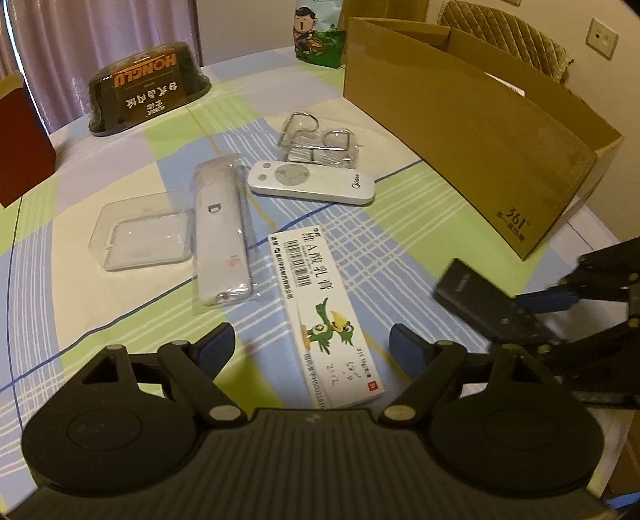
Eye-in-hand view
Is pixel (401,387) in excess of 200 millimeters from the lens? True or false?
False
Say which is nearer to the lens: the tablecloth near (400,224) or the ointment carton near (326,312).
The ointment carton
Can you tell how far pixel (286,91) is from the camera? (in millimetres)
About 402 millimeters
